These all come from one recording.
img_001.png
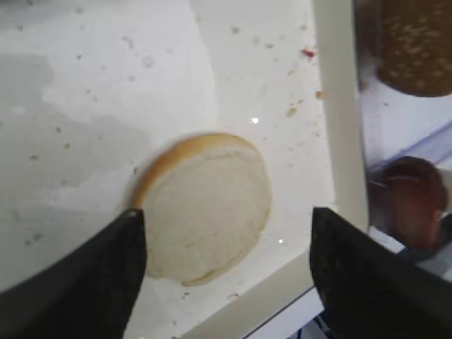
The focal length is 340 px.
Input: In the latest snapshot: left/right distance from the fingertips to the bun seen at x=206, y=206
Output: Left 13 mm
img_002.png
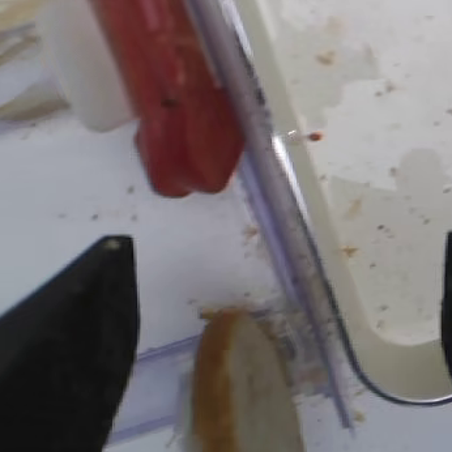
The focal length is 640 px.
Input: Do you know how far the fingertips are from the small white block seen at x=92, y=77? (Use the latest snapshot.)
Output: 96 mm
